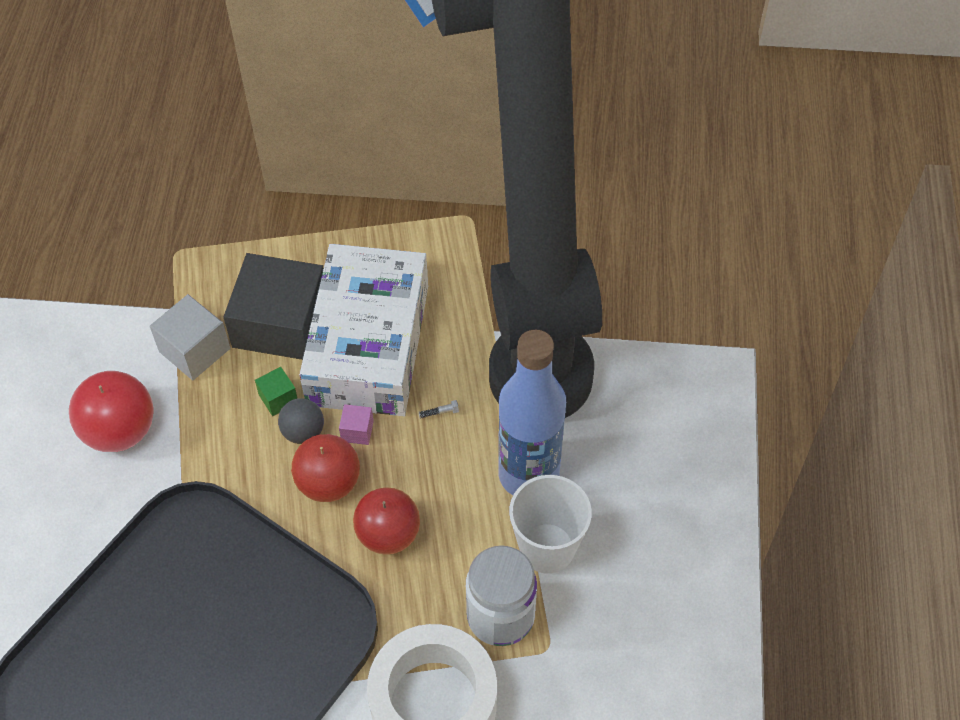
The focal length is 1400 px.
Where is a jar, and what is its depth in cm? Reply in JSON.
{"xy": [501, 595], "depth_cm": 119.8}
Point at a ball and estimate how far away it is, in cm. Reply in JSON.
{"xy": [300, 420], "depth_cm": 135.0}
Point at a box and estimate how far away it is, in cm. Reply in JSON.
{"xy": [365, 329], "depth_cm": 138.3}
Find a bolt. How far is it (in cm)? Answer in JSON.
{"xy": [440, 410], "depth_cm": 139.3}
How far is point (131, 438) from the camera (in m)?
1.344
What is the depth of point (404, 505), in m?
1.289
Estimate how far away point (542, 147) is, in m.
1.155
